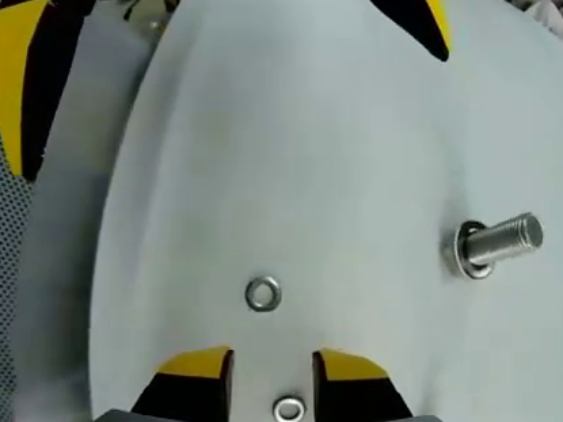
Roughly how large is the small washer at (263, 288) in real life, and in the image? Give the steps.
Actual size ≈ 1.9 cm
Edge pixels: (263, 276), (263, 311)
Size in pixels = 311 - 276 = 35 px
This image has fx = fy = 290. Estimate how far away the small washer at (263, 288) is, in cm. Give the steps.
Distance = focal length * actual size / size in pixels = 290 * 1.9 / 35 = 15.7 cm
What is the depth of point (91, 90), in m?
0.165
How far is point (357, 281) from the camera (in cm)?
15.3
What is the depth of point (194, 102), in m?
0.184
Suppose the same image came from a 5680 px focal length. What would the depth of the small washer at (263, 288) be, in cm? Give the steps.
Distance = focal length * actual size / size in pixels = 5680 * 1.9 / 35 = 308.3 cm
